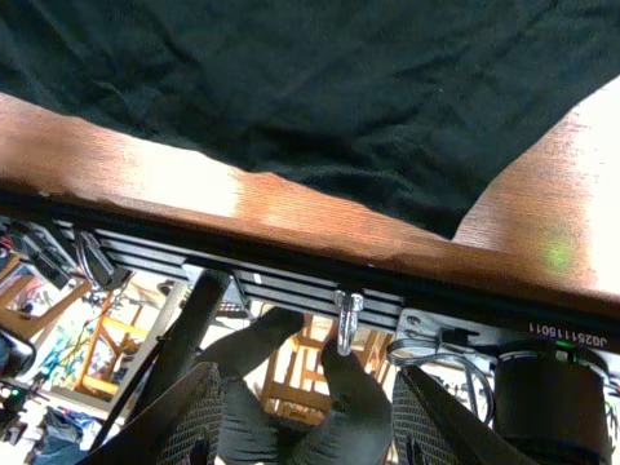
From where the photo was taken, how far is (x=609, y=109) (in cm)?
16.9

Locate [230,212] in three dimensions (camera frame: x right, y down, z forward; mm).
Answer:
(-57, -14, 303)

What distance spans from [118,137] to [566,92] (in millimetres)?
253

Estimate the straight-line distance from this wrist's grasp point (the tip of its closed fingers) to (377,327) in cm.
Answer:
23.6

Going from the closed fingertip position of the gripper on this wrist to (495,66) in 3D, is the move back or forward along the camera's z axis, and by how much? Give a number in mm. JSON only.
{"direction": "forward", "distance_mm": 72}

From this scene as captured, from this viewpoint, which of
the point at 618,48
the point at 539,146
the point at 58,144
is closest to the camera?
the point at 618,48

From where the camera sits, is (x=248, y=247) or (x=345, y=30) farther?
(x=248, y=247)

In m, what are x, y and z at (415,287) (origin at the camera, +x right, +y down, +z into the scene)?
(0.073, 0.038, 0.293)

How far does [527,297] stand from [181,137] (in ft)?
0.805

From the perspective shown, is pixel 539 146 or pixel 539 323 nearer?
pixel 539 146

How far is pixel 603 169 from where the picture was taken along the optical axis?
0.190 meters

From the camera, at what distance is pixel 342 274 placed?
0.997 feet

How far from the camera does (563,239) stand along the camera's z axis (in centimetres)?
23.0

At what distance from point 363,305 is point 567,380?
0.433ft

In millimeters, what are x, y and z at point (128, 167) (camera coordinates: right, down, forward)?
(-129, -47, 297)

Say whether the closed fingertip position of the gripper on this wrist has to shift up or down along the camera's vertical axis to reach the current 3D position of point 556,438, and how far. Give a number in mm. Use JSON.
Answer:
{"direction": "down", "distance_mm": 79}

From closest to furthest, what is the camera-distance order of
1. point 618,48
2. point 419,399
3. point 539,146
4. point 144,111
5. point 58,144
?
point 419,399, point 618,48, point 539,146, point 144,111, point 58,144

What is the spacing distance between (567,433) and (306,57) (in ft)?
0.787

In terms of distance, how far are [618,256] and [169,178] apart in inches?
11.01

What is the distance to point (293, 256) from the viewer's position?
31.6cm

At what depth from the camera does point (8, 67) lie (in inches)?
9.58

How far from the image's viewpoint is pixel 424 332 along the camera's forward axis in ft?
0.968

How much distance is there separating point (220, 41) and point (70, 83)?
105 millimetres

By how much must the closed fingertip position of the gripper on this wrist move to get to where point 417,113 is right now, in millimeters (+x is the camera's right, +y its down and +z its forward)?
(51, -90, 99)

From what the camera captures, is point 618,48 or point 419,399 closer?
point 419,399

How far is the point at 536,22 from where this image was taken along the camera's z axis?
15.1 cm

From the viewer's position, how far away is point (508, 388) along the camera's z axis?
27.2cm
